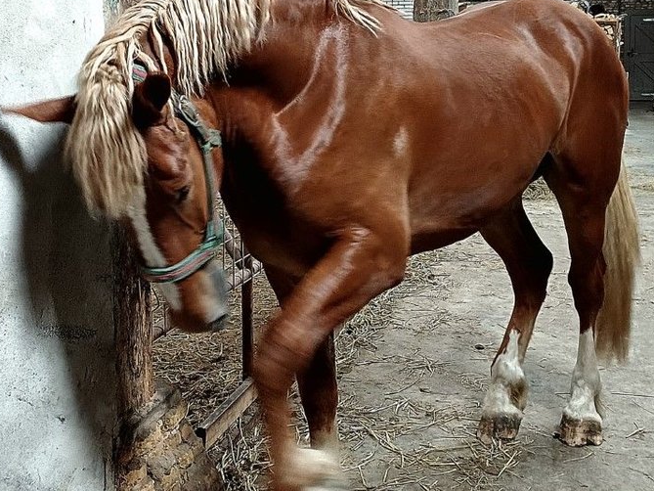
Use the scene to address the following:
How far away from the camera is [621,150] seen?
2841 millimetres

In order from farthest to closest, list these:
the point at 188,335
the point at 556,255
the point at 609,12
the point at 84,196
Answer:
the point at 609,12 → the point at 556,255 → the point at 188,335 → the point at 84,196

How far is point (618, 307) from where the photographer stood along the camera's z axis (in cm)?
299

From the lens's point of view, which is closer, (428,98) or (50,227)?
(50,227)

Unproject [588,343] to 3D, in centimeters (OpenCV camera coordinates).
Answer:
(93, 35, 280)

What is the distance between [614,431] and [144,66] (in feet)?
6.93

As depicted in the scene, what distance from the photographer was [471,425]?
2.88 metres

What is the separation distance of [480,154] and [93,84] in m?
1.12

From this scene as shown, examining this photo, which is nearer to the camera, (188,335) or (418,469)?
(418,469)

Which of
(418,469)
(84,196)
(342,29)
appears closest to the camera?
(84,196)

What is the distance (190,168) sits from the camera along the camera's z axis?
1.56 metres

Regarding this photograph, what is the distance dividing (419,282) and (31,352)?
11.7ft

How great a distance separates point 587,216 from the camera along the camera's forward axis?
2.74 m

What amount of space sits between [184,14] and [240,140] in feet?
0.96

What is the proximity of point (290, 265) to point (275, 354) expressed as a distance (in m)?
0.35

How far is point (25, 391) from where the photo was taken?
4.78 ft

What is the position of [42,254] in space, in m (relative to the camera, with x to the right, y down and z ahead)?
(-0.54, 0.02, 1.52)

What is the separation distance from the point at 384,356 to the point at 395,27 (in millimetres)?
1911

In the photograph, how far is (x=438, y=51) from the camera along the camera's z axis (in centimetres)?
217

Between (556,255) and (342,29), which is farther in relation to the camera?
(556,255)

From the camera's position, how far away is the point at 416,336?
3.90m

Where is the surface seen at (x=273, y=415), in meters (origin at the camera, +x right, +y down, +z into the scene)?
(-0.11, 0.34, 1.59)

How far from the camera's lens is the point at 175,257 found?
1.55 metres
